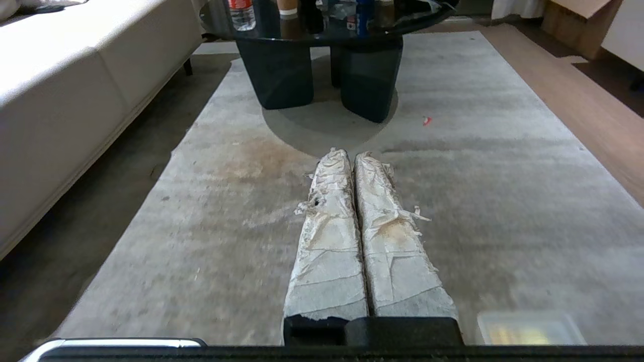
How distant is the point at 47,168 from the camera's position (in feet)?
2.756

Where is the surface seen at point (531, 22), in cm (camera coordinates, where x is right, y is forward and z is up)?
(134.5, 207.5, 102.9)

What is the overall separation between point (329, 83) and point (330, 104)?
0.712 ft

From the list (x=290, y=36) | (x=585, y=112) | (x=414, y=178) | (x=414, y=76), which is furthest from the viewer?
(x=414, y=76)

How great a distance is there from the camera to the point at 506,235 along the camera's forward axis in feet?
2.846

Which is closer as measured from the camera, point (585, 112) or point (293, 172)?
point (293, 172)

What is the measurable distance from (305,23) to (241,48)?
0.343 m

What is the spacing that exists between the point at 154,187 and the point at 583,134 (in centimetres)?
155.9

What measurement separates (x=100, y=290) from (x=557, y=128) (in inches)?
62.39

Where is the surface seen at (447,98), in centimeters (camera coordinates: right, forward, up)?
(54.8, 143.1, 36.8)

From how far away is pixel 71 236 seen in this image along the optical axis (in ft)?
3.160

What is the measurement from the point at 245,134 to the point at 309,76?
361 mm

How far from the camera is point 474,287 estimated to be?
0.764 meters

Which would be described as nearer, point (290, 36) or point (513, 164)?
point (290, 36)

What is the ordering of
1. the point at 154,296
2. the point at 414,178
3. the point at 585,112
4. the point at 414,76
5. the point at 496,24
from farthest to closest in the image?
the point at 496,24 > the point at 414,76 > the point at 585,112 > the point at 414,178 > the point at 154,296

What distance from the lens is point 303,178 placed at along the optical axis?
1.076 metres

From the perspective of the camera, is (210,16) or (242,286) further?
(210,16)

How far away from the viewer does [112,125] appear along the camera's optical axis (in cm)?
107.8

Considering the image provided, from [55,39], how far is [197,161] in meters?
0.574

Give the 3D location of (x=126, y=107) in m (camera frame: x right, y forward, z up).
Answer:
(-0.698, 1.143, 0.264)

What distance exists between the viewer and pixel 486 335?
62.5 cm

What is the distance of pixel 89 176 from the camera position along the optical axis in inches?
46.23

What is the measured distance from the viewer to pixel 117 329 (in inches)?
29.26
